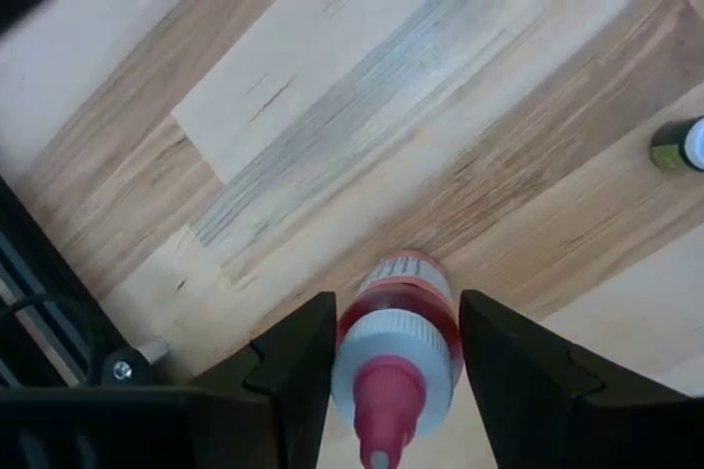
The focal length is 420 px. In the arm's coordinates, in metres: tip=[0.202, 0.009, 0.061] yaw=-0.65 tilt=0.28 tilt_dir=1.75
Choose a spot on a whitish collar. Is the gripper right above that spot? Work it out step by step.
Whitish collar: pixel (355, 349)
Going straight down, the gripper lands at: (402, 312)
Gap right in the picture ≈ -0.009 m
Gap up in the picture ≈ -0.003 m
Picture right, in the arm's axes = (cos(yaw), sin(yaw)) = (cos(-0.65), sin(-0.65)) = (0.796, -0.605)
Picture up, in the arm's axes = (-sin(yaw), cos(yaw)) = (0.605, 0.796)
Move = gap right × picture right + gap up × picture up = -0.009 × (0.796, -0.605) + (-0.003) × (0.605, 0.796) = (-0.009, 0.003) m
Goal = tip + move = (0.202, 0.009) + (-0.009, 0.003) = (0.193, 0.012) m
Length of the move = √((-0.009)² + 0.003²) = 0.009 m
Lined up (within 0.02 m)? 0.009 < 0.02, so yes
